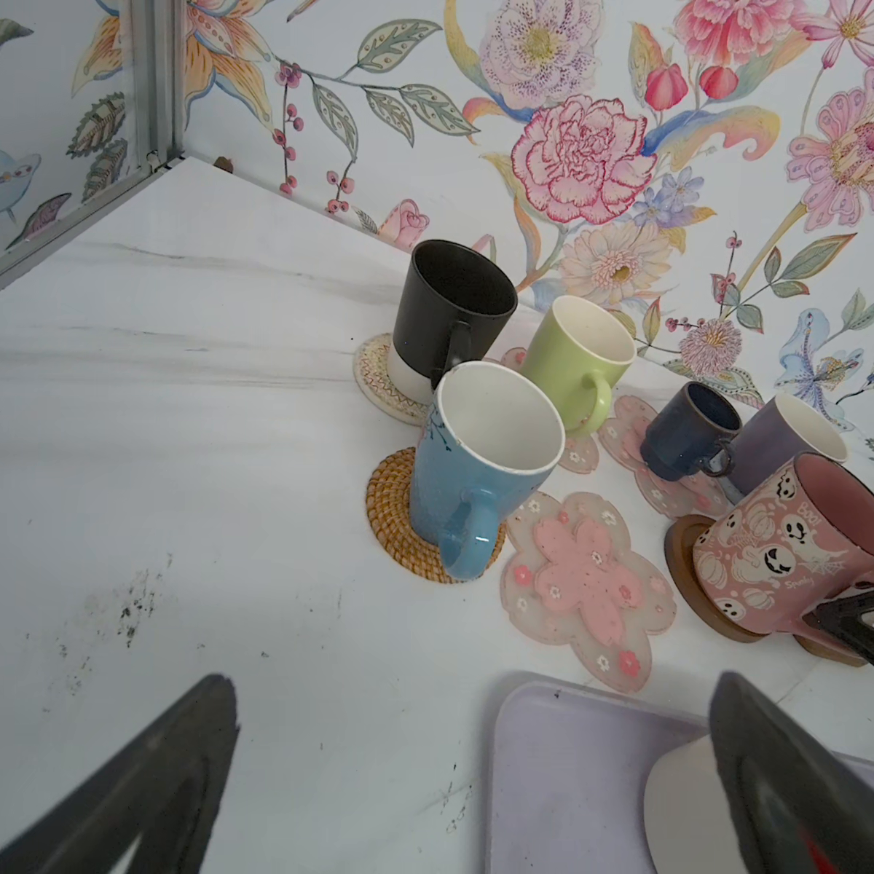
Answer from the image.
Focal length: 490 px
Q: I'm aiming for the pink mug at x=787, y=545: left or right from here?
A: Right
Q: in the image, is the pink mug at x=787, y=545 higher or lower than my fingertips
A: Higher
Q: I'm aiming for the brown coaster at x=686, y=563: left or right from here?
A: Right
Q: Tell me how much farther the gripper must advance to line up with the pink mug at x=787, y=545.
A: 0.211 meters
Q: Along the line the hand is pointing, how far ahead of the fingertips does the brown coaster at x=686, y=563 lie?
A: 0.265 meters
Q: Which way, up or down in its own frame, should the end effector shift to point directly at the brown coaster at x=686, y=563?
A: Down
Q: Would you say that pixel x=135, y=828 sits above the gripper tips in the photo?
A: No
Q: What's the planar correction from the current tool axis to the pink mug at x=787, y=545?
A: Right by 0.226 meters, down by 0.140 meters
